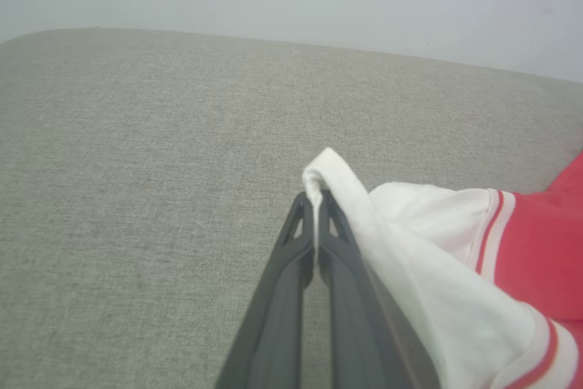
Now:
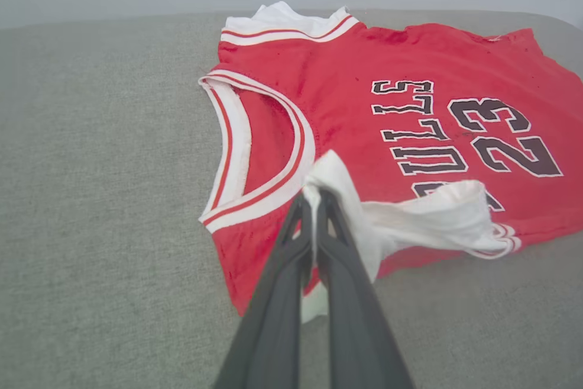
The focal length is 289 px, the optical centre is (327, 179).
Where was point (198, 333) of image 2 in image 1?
[194, 328]
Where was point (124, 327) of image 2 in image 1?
[122, 297]
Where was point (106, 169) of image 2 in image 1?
[161, 144]
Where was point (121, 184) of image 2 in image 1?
[170, 159]
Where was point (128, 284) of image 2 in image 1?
[142, 254]
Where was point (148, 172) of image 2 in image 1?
[197, 154]
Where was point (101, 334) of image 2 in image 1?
[98, 299]
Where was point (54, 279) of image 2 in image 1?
[76, 230]
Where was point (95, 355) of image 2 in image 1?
[83, 319]
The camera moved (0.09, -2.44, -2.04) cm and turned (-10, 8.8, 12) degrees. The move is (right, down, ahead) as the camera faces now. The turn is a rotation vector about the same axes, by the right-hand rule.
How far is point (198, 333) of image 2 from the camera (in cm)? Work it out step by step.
Same point in image 1: (194, 328)
Lens distortion: small
With the camera's turn undone = (194, 328) rotated by (10, -8.8, -12) degrees = (180, 306)
Disparity in y = 306 − 333 = -27 px
Pixels from centre = 306 − 179 = 127 px
Depth = (focal length × move down − pixels from centre × move ahead) ÷ disparity = (289 × (-2.44) − 127 × (-2.04)) ÷ (-27) = (-705.16 − (-259.08)) ÷ (-27) = -446.08 ÷ (-27) = 16.5 cm
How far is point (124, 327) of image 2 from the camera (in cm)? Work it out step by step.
Same point in image 1: (122, 297)
Lens distortion: too large to triangulate
Depth ≈ 15.7 cm
